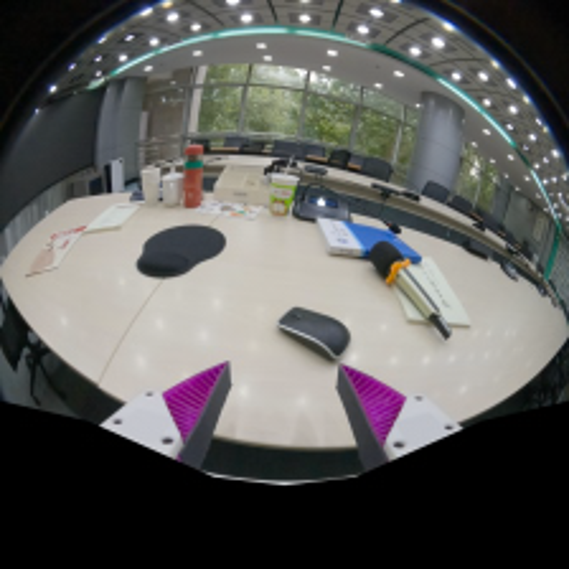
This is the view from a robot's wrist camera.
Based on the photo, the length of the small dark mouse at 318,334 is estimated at 9.7 cm.
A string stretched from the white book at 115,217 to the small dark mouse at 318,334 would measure 75.0 cm.
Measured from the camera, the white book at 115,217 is 57.1 cm away.
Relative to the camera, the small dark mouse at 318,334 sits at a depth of 29.5 cm.
